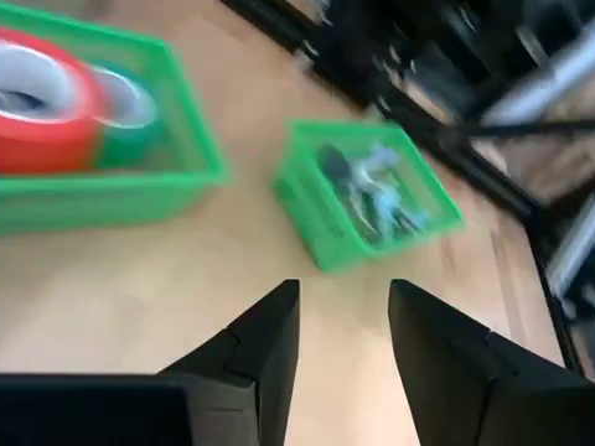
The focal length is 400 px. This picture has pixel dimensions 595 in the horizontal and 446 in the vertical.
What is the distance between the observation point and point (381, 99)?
49.3cm

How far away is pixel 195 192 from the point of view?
23.0cm

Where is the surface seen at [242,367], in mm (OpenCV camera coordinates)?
(-8, 22, 60)

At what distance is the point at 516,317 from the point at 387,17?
0.361 meters

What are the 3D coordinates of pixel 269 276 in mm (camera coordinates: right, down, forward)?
(-19, 37, 279)

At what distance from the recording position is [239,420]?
0.050 metres

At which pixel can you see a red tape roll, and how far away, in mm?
[6, 100], 160 mm

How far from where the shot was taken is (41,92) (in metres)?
0.170

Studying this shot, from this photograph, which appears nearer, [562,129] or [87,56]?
[87,56]

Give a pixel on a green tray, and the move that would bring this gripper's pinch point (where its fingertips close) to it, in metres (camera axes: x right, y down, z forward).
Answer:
(185, 186), offset (-0.072, -0.040, 0.106)

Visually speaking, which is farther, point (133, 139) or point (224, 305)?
point (224, 305)

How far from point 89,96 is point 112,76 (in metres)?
0.056

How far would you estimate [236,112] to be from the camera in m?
0.360

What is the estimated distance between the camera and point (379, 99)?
1.620ft

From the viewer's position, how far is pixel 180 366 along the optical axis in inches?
2.41

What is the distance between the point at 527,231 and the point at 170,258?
546 millimetres

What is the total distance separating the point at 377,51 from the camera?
1.503ft

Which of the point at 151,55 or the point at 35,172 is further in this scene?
the point at 151,55
